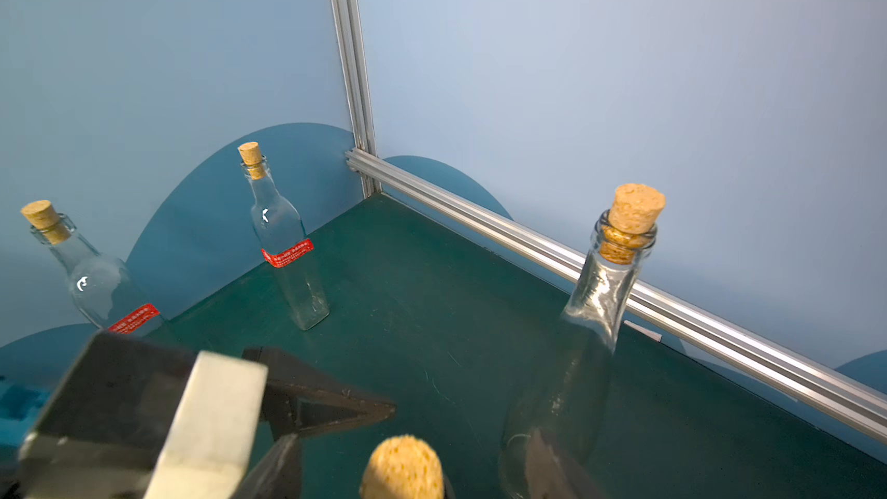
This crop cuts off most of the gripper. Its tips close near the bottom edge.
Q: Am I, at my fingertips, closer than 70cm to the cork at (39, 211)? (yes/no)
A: yes
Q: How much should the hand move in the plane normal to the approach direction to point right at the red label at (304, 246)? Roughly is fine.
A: left by 15cm and down by 11cm
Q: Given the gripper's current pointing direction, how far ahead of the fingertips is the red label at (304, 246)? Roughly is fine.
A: 38cm
